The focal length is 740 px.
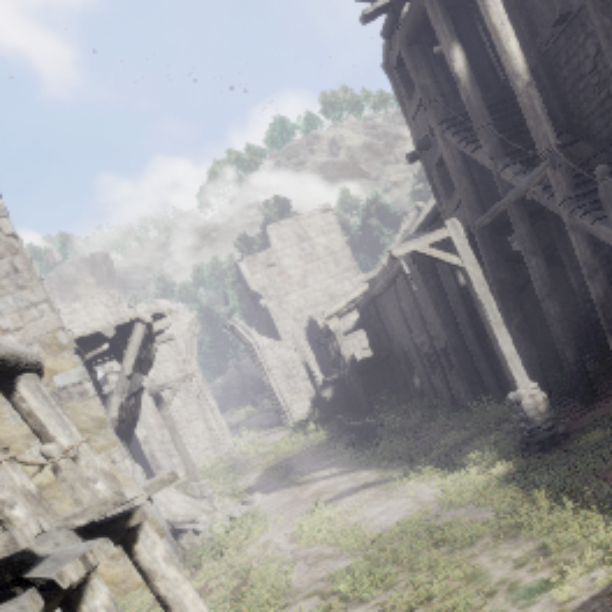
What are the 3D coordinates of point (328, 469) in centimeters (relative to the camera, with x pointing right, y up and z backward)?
(77, -520, -2329)

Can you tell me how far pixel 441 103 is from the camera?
63.3 feet

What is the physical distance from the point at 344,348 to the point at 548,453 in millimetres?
20091

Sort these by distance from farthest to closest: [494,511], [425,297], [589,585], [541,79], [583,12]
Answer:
[425,297] > [541,79] > [583,12] > [494,511] > [589,585]

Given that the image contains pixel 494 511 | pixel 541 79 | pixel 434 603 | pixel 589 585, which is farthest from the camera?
pixel 541 79

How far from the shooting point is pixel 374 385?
4234 centimetres

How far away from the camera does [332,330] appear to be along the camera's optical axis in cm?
3339

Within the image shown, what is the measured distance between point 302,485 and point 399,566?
12.7m

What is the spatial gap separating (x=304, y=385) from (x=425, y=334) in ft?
60.7

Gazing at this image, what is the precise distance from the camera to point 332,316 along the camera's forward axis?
33359mm

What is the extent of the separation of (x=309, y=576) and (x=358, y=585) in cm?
256

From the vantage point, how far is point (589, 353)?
68.3 feet

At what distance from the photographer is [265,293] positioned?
167 ft

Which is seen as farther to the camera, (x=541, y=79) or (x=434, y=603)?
(x=541, y=79)

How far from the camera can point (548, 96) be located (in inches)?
711

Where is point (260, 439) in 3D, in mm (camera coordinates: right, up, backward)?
(-2256, -7568, -42109)

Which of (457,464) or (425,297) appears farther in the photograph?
(425,297)

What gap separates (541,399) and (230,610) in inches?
272

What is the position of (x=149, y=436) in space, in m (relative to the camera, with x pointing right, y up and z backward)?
(-7.47, -6.81, -39.21)

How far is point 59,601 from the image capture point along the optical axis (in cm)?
625

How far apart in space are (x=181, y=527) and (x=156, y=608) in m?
7.89

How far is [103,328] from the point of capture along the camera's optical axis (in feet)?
66.7

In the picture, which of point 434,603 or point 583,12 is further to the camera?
point 583,12
